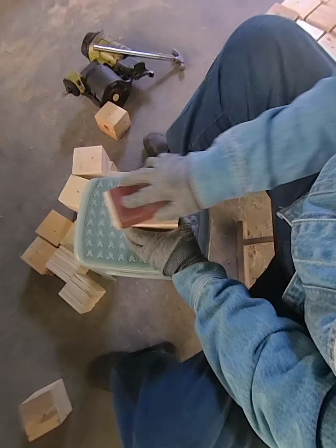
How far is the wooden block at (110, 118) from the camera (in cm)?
90.9
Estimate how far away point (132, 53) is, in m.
0.945
